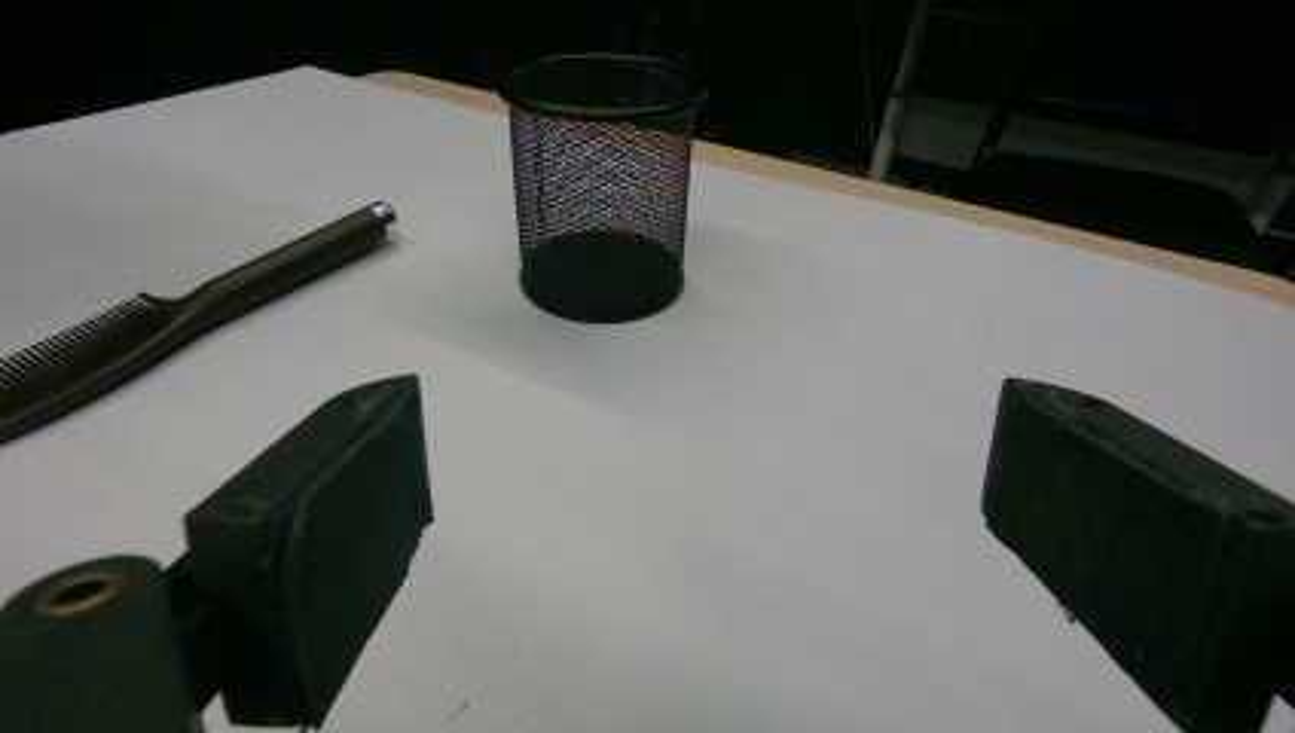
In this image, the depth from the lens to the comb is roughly 260 mm.
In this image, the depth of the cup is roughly 277 mm.
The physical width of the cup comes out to 74 mm.
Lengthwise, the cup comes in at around 125 mm.
